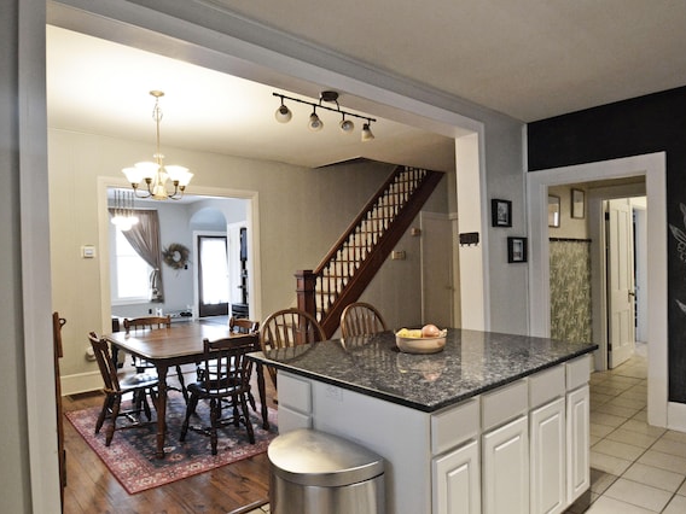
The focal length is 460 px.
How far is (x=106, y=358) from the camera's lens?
10.9 feet

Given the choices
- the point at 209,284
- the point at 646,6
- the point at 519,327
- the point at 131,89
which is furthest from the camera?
the point at 209,284

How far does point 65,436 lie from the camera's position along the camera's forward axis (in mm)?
3740

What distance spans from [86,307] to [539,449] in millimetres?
4626

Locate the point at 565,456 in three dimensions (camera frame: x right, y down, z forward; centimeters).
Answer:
(113, 102, 232)

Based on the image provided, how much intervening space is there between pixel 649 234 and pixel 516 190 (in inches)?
45.9

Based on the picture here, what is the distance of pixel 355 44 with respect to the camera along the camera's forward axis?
274 centimetres

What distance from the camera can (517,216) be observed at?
4363mm

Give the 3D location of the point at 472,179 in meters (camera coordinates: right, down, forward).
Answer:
(1.13, -0.68, 3.98)

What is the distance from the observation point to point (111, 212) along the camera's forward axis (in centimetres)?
930

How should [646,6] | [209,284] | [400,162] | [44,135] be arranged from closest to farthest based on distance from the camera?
[44,135] < [646,6] < [400,162] < [209,284]

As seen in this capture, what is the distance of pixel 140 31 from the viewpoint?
6.95 feet

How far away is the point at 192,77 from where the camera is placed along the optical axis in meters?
3.36

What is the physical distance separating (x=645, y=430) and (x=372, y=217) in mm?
4126

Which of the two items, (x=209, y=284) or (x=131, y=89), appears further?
(x=209, y=284)

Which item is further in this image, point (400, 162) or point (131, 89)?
point (400, 162)

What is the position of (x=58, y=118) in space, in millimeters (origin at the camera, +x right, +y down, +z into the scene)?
(-2640, -1285, 4365)

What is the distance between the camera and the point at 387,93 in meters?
3.17

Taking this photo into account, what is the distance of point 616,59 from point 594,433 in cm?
276

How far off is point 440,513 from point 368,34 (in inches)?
94.5

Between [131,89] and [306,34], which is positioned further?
[131,89]

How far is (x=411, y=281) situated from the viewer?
6675mm

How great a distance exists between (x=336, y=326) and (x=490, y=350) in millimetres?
3302
